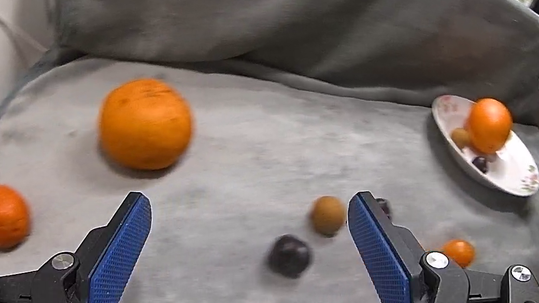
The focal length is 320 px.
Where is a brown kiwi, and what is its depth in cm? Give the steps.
Position in the image: (327, 216)
Edges: (320, 235), (335, 196)
Size in the image = √((335 - 320)² + (235 - 196)²) = 42 px
Actual size ≈ 2.9 cm
Distance = focal length · actual size / size in the image = 320 · 2.9 / 42 = 22.1 cm
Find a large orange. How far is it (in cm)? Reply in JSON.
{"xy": [146, 124], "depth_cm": 20.4}
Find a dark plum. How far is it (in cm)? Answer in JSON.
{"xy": [290, 256], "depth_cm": 18.0}
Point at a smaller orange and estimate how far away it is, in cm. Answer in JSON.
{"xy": [2, 217], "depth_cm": 14.1}
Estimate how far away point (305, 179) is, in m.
0.252
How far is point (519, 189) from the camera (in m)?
0.260
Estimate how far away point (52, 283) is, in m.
0.061
